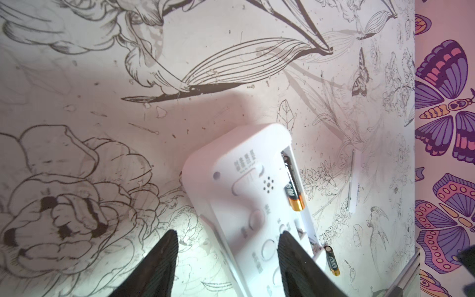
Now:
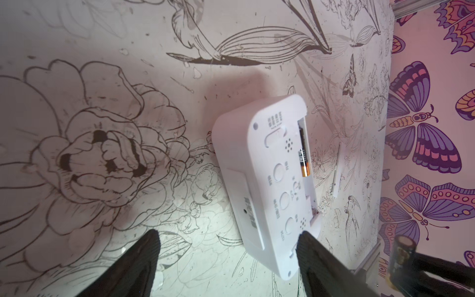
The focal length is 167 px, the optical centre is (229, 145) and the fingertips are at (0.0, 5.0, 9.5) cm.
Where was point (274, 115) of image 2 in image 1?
[242, 156]
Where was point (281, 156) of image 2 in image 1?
[257, 200]
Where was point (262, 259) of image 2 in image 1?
out of view
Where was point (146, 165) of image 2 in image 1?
[107, 222]
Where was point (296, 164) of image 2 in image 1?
[281, 204]
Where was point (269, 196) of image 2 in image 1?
[244, 251]
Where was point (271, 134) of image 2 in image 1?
[240, 179]
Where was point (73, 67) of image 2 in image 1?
[11, 137]
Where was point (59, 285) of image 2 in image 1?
out of view
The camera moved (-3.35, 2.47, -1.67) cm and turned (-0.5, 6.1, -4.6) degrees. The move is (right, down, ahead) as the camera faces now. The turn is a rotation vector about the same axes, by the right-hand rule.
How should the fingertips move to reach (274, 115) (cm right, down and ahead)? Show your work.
Same point in image 1: (242, 156)
Lens distortion: small
Corrected for the turn = (242, 156) rotated by (0.5, -6.1, 4.6) degrees = (223, 155)
Parallax in x = 223 − 274 = -51 px
Pixels from centre = 223 − 229 = -6 px
Depth = (focal length × move right − pixels from centre × move ahead) / parallax = (167 × (-3.35) − (-6) × (-1.67)) / (-51) = (-559.45 − 10.02) / (-51) = -569.47 / (-51) = 11.2 cm
Right of the camera = (x − centre x) × depth / focal length = (274 − 229) × 11.2 / 167 = 3.0 cm
Down from the camera = (y − centre y) × depth / focal length = (115 − 145) × 11.2 / 167 = -2.0 cm
Offset = (right, down, depth) − fingertips = (3.0, -2.0, 11.2) − (0.0, 5.0, 9.5) = (3.0, -7.0, 1.7) cm
Is that point where the fingertips would close? no
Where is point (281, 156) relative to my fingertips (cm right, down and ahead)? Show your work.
Same point in image 1: (257, 200)
Lens distortion: small
Corrected for the turn = (257, 200) rotated by (0.5, -6.1, 4.6) degrees = (235, 199)
Parallax in x = 235 − 281 = -46 px
Pixels from centre = 235 − 229 = 6 px
Depth = (focal length × move right − pixels from centre × move ahead) / parallax = (167 × (-3.35) − 6 × (-1.67)) / (-46) = (-559.45 − (-10.02)) / (-46) = -549.43 / (-46) = 11.9 cm
Right of the camera = (x − centre x) × depth / focal length = (281 − 229) × 11.9 / 167 = 3.7 cm
Down from the camera = (y − centre y) × depth / focal length = (156 − 145) × 11.9 / 167 = 0.8 cm
Offset = (right, down, depth) − fingertips = (3.7, 0.8, 11.9) − (0.0, 5.0, 9.5) = (3.7, -4.2, 2.4) cm
Is that point where the fingertips would close? no
